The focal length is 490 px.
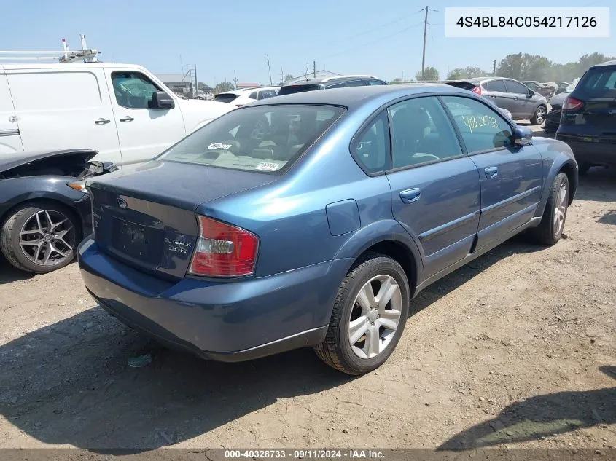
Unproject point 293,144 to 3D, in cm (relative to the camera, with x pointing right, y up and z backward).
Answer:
(-8, 50, -281)

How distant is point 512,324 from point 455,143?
1.35 meters

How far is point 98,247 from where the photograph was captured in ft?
9.75

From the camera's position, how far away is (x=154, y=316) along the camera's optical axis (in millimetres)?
2434

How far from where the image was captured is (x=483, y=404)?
2609 millimetres

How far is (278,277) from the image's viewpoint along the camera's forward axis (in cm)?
234

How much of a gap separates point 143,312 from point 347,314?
1066mm

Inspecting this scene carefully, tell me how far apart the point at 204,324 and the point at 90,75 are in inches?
212

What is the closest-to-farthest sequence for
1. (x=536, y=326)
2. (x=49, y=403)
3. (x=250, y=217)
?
1. (x=250, y=217)
2. (x=49, y=403)
3. (x=536, y=326)

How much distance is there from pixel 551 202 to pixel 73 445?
4.34 meters

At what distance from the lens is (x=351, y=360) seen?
9.03ft

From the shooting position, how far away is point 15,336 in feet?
11.6

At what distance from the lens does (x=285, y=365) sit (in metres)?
3.08

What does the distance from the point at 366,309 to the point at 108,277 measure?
4.78ft

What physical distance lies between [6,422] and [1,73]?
4793mm

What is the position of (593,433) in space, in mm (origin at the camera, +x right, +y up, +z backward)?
(1382, -983, -2363)

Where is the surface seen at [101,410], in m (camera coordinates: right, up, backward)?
(-1.13, -0.99, -2.69)

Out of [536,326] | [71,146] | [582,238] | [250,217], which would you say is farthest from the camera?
[71,146]

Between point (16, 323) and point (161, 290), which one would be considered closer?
point (161, 290)

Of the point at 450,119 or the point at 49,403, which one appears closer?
the point at 49,403

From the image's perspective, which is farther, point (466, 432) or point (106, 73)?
point (106, 73)

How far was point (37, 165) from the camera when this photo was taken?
491 cm

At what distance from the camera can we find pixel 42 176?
179 inches
